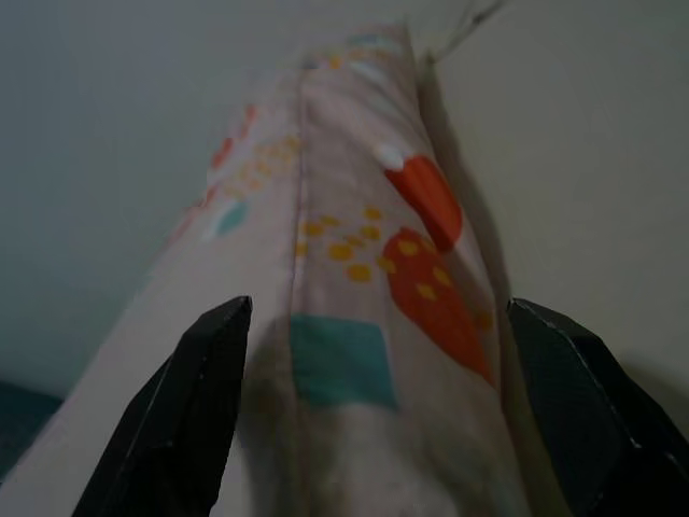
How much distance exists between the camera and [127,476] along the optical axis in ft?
0.202

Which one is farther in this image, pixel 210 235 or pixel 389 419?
pixel 210 235

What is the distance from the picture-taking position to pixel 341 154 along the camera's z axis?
26.3cm

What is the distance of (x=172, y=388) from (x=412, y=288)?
0.332 feet

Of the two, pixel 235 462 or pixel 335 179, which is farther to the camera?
pixel 335 179

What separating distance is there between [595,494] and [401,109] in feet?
1.089

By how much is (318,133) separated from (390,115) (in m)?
0.082

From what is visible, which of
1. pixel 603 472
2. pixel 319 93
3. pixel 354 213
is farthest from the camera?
pixel 319 93

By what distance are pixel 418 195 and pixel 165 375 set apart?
211 millimetres

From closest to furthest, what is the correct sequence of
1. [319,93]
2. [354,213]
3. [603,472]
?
1. [603,472]
2. [354,213]
3. [319,93]

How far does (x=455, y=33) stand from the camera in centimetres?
48.2

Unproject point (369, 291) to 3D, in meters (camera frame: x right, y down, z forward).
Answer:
(0.008, 0.013, 0.149)

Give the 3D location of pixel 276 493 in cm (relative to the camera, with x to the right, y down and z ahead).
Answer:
(-1.4, 4.8, 8.7)

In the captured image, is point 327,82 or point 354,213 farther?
point 327,82

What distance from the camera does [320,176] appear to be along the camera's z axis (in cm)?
22.8

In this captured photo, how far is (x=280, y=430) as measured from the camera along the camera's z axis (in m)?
0.096

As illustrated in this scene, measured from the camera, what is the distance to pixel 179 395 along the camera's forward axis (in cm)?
7.3

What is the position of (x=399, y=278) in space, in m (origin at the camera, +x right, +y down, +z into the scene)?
(0.020, 0.009, 0.162)

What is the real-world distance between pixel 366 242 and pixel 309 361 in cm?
7.6

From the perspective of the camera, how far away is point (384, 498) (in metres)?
0.086

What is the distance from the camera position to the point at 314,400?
9.9 cm

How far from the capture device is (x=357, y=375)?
0.113 meters

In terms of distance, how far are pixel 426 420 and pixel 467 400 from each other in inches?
0.87
